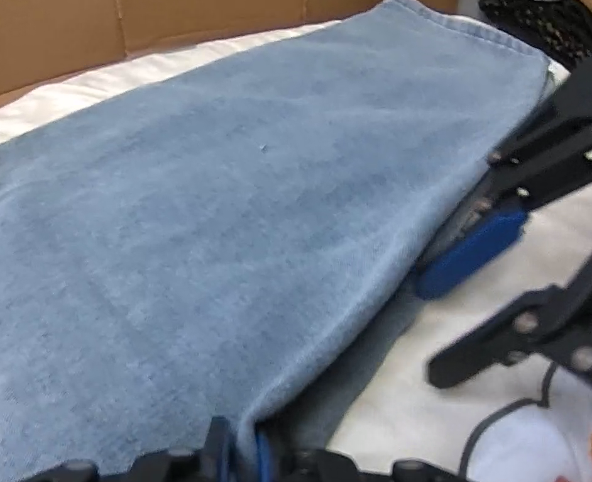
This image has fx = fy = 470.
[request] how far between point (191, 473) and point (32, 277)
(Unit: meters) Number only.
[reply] 0.115
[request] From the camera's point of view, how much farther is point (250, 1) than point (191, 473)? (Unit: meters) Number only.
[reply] 0.396
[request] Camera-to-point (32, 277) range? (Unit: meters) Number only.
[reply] 0.163
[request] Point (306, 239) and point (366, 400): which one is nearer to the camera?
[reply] point (366, 400)
